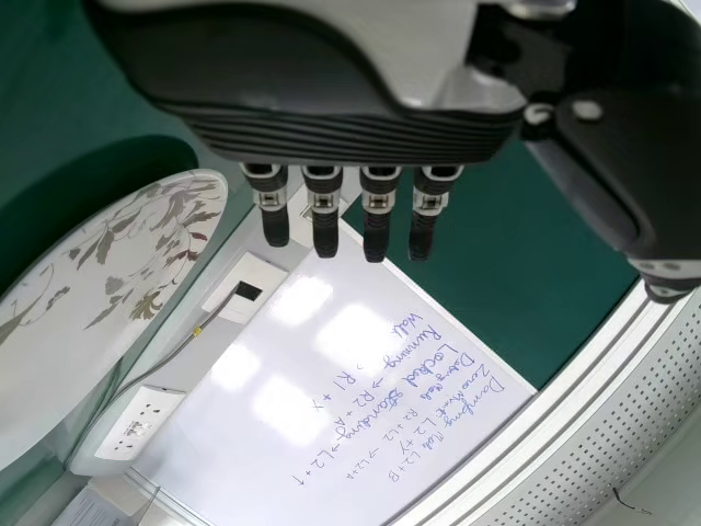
[INFO] depth reading for the whiteboard seen at [295, 384]: 25.7 inches
[INFO] Euclidean distance the point at [394, 305] to the whiteboard seen at [295, 384]: 8.1 inches
[INFO] distance the point at [482, 210] to the point at [592, 269]: 8.3 inches
